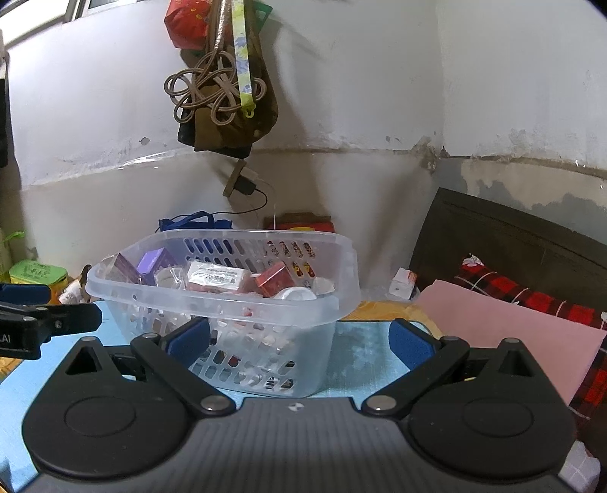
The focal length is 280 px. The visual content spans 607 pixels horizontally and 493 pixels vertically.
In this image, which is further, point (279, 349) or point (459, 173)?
point (459, 173)

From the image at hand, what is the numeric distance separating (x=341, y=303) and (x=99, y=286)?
9.04 inches

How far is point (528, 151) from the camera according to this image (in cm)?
65.5

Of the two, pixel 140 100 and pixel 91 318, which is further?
pixel 140 100

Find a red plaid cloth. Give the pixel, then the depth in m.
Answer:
[531,295], 0.580 m

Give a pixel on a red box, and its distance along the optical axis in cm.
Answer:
(273, 278), 34.1 cm

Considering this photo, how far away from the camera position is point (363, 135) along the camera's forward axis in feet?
3.268

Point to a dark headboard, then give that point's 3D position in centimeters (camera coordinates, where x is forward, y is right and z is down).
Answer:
[512,235], at (72.2, 67.3, -5.8)

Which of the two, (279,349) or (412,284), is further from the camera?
(412,284)

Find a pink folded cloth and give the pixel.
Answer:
(504, 330)

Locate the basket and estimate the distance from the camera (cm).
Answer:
(341, 303), 20.5 cm

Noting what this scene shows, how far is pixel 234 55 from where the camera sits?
59.7cm

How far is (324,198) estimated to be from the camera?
1.045m

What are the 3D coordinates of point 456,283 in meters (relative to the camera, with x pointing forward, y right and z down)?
(0.808, 0.494, 0.095)

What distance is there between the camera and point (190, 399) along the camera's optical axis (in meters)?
0.056

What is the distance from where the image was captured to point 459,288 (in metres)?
0.746

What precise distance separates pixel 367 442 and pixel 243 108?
0.722m

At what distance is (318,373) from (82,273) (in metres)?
1.042

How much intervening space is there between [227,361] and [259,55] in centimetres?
78.6

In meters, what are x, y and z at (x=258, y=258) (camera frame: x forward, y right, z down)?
(0.384, -0.060, 0.007)

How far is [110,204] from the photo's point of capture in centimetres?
84.1

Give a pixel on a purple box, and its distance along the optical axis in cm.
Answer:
(155,261), 32.2 cm

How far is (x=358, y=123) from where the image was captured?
0.977 metres
